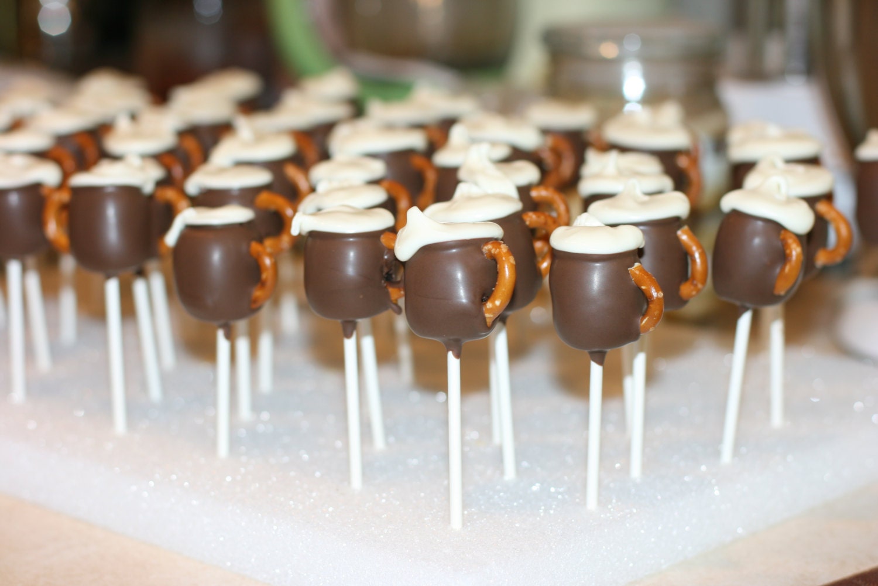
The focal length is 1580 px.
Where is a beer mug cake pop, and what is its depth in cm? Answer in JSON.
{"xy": [452, 302], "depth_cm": 59.6}
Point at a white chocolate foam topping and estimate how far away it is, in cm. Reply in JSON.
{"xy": [438, 233], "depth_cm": 59.3}
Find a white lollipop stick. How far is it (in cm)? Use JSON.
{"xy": [455, 443], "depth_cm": 62.6}
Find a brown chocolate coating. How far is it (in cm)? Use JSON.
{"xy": [449, 292], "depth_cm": 59.5}
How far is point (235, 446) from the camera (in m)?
0.711
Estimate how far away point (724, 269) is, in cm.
65.5
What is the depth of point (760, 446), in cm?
70.3
